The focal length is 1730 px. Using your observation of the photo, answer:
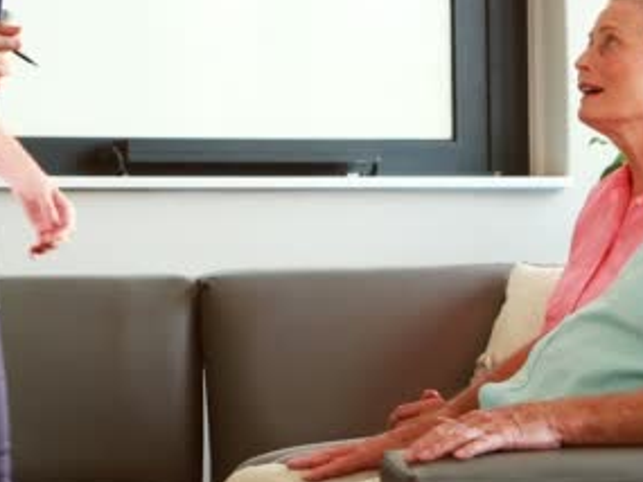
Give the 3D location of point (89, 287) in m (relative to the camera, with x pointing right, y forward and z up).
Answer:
(-0.40, 2.99, -0.08)

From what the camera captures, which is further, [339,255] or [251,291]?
[339,255]

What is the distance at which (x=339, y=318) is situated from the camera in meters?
2.97

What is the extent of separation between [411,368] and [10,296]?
695 mm

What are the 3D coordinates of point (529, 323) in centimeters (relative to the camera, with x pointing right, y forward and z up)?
(34, 285, -14)

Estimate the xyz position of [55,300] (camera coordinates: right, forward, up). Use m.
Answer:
(-0.45, 2.96, -0.10)

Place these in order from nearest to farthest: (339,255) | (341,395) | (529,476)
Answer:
(529,476), (341,395), (339,255)

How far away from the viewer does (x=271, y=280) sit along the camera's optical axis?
2.99m

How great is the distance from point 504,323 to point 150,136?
925 mm

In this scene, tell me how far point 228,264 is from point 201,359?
0.46m

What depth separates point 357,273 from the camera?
9.95 feet

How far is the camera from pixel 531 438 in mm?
1659

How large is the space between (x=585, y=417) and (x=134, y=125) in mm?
1920

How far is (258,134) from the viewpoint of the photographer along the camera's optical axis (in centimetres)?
354

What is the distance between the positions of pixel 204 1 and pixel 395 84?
1.48 ft

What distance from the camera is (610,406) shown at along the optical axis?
172 centimetres

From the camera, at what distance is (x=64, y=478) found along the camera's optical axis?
291 centimetres

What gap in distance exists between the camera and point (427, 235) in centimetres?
357

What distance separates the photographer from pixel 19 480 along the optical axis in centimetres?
290

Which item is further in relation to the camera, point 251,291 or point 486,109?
point 486,109

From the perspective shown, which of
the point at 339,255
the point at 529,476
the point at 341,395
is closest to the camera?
the point at 529,476

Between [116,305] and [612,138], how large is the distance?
937 millimetres

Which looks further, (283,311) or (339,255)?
(339,255)
